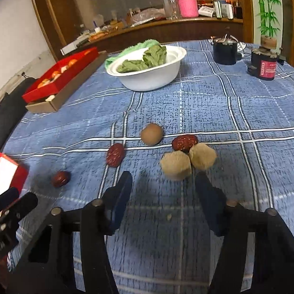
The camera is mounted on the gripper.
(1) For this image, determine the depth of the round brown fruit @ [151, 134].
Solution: Close to 16.3 cm.
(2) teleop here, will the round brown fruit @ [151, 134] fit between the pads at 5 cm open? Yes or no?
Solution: Yes
